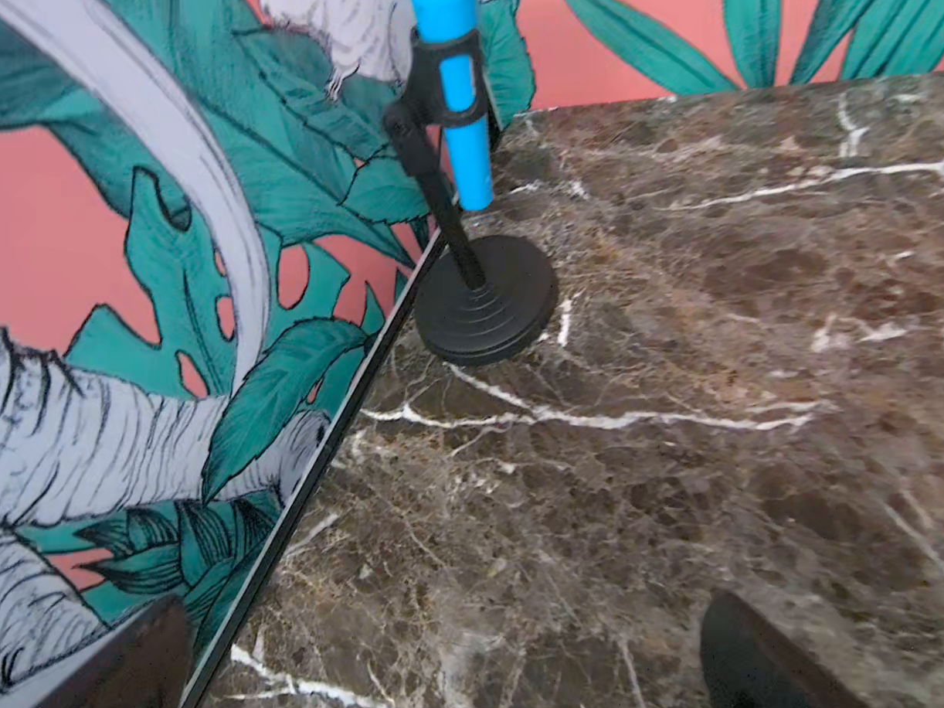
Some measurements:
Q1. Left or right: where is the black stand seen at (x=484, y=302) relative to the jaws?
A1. Looks like right.

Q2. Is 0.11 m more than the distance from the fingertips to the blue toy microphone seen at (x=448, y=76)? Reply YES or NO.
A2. NO

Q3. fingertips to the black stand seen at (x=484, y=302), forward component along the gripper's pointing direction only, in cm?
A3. 28.2 cm forward.

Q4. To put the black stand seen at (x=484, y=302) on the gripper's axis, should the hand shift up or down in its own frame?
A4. Move down.

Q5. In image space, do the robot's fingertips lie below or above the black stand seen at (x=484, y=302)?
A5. The robot's fingertips appear below the black stand seen at (x=484, y=302) in the picture.

